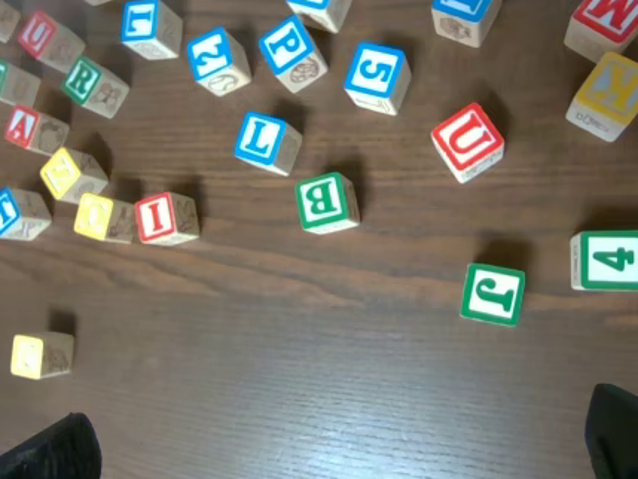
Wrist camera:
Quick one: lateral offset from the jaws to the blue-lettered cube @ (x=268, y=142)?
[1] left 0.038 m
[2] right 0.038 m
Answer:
1
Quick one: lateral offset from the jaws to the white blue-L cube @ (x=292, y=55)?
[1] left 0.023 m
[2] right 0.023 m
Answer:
1
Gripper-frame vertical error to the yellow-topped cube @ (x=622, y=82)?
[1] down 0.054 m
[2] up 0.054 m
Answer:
2
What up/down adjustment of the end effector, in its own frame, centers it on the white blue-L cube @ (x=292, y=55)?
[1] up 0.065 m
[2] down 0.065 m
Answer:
1
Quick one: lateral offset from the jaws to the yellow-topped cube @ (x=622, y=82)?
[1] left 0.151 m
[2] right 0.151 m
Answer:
2
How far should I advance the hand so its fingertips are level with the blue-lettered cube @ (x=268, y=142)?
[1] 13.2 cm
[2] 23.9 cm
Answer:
2
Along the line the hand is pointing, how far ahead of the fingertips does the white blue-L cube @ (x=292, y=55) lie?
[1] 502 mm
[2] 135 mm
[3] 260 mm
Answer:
3
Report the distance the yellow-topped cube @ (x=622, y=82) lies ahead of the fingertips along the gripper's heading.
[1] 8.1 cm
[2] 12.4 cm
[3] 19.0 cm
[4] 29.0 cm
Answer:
3
